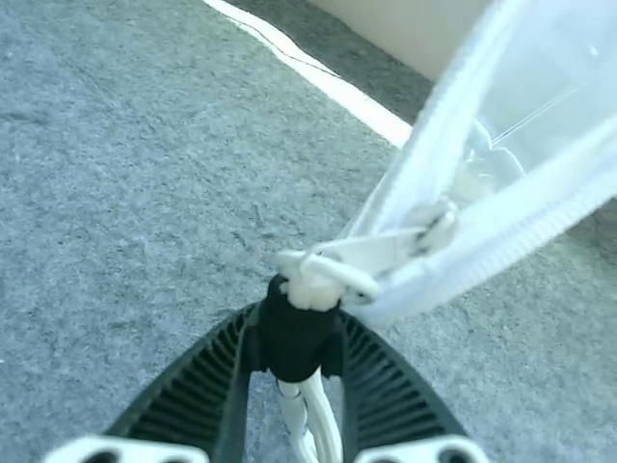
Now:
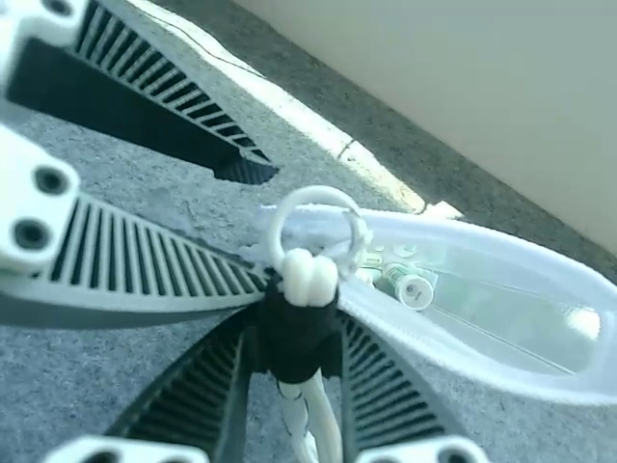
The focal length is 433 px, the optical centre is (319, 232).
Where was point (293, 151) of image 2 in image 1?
[369, 155]
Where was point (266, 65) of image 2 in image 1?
[341, 63]
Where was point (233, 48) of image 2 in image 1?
[307, 47]
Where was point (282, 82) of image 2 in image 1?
[358, 81]
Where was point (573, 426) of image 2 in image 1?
out of view
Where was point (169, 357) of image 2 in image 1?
hidden
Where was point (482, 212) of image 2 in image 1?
[586, 228]
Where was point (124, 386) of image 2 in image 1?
hidden
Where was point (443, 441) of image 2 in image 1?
on the gripper
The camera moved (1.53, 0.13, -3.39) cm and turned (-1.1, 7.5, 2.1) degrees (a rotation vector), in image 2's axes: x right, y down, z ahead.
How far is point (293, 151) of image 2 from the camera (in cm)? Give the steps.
In image 1: (369, 155)
Lens distortion: small
With the camera's turn undone = (369, 155) rotated by (1.1, -7.5, -2.1) degrees = (309, 146)
Parallax in x = 309 - 293 = 16 px
Pixels from centre = 309 - 319 = -10 px
Depth = (focal length * move right - pixels from centre * move ahead) / parallax = (433 * 1.53 - (-10) * (-3.39)) / 16 = (662.49 - 33.9) / 16 = 628.59 / 16 = 39.3 cm
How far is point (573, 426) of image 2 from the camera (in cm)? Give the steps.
In image 1: out of view, so can't triangulate
Depth ~ 30.6 cm
